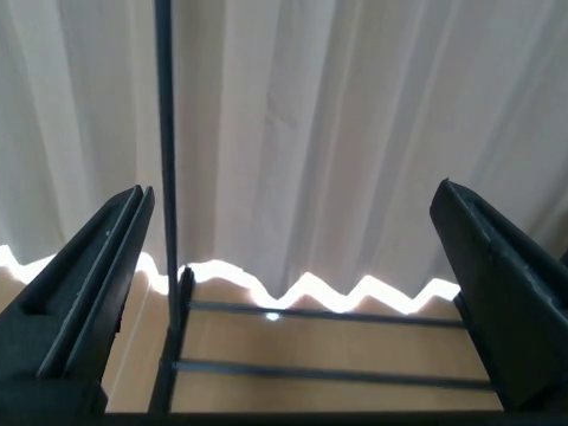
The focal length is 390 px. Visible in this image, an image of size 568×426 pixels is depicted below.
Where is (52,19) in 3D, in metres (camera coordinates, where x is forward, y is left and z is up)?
(0.610, 0.381, 0.318)

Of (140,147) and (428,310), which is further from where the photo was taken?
(428,310)

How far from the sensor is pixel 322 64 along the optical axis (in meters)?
0.603

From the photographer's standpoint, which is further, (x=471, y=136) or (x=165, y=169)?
(x=471, y=136)

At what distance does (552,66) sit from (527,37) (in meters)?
0.099

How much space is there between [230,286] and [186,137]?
0.428 metres

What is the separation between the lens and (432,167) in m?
0.809

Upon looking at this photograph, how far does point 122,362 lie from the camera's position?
2.660 ft

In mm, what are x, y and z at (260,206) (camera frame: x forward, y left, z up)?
(860, 54, 16)

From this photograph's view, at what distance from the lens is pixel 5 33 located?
25.97 inches

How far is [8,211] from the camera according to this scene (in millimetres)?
870

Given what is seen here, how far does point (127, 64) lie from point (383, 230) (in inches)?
25.47

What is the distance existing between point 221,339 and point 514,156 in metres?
0.738

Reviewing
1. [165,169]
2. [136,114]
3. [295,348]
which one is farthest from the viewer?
[295,348]

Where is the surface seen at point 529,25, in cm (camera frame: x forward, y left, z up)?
(63.1, -38.7, 29.7)

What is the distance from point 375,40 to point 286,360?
669 mm

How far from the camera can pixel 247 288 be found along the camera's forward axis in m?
1.009

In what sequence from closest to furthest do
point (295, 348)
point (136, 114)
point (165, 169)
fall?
point (165, 169), point (136, 114), point (295, 348)

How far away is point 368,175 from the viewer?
2.618ft

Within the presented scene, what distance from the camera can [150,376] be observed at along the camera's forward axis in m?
0.791

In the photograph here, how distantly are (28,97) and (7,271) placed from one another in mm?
500

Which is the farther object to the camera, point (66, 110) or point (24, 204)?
point (24, 204)

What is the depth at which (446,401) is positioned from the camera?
0.839 m
